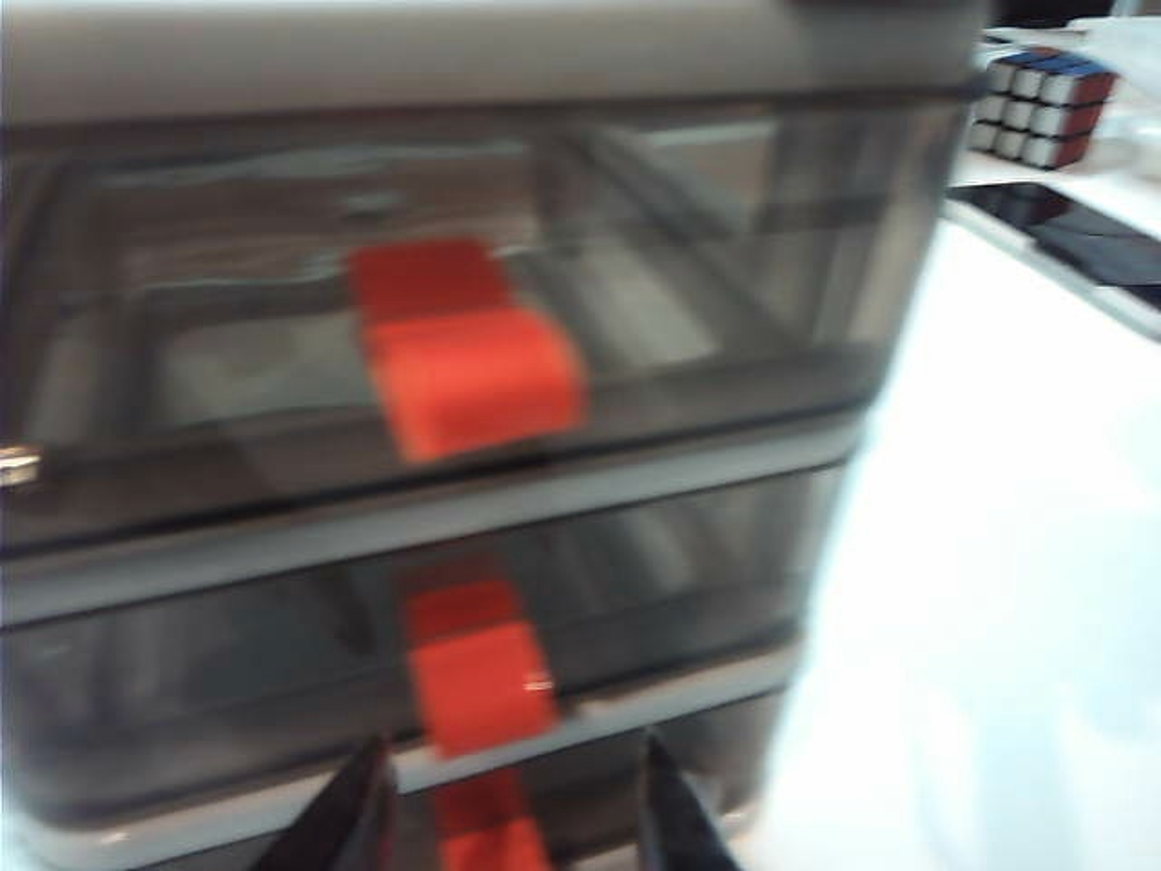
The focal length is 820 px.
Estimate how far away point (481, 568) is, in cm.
11.6
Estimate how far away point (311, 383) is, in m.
0.091
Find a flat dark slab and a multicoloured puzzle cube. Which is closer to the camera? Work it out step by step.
Flat dark slab: at (1071, 229), depth ≈ 44.0 cm
Multicoloured puzzle cube: at (1040, 102), depth ≈ 51.8 cm
Compare the depths: 44.0 < 51.8
Closer: flat dark slab
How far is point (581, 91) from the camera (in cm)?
7.9
